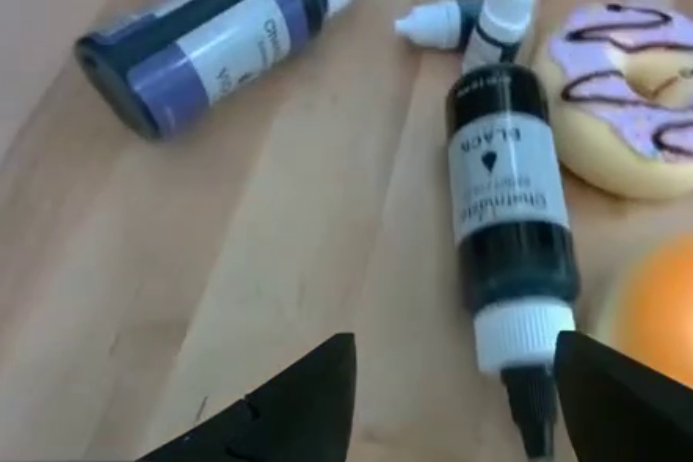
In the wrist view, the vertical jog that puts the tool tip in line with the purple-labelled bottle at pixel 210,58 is 0.063 m up.
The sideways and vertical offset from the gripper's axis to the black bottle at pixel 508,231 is 0.014 m right and 0.018 m up.
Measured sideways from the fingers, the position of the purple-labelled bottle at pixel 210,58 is 0.075 m left.
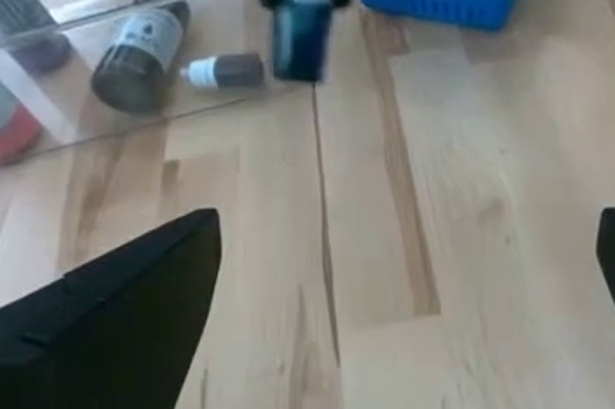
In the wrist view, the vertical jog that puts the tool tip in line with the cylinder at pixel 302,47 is 0.023 m up.
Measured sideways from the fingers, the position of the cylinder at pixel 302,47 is 0.027 m left.
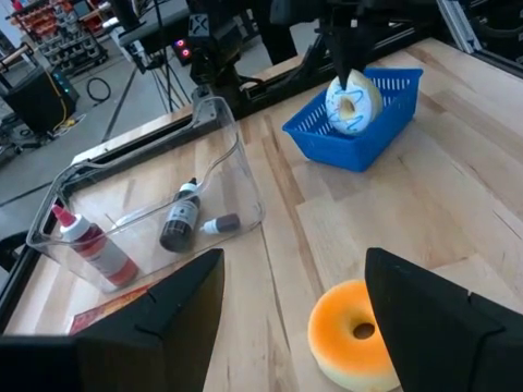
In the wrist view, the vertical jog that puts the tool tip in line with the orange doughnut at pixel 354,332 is 0.128 m down.
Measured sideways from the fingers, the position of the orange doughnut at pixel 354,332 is 0.057 m right.
